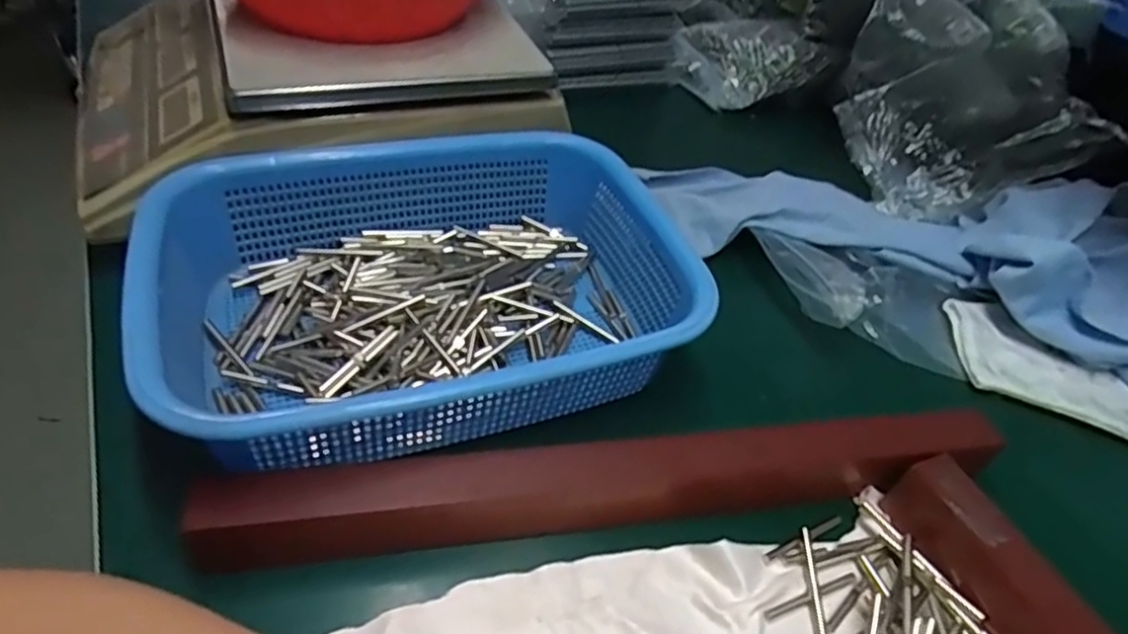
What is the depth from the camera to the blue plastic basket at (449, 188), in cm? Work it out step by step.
Edges: (121, 338), (716, 284)
Actual size across the line of sight ≈ 34.2 cm
Size in the image = sqrt((716 - 121)^2 + (338 - 284)^2) = 597 px
Focal length ≈ 660 px
Distance from the camera = focal length * actual size / size in the image = 660 * 34.2 / 597 = 37.8 cm
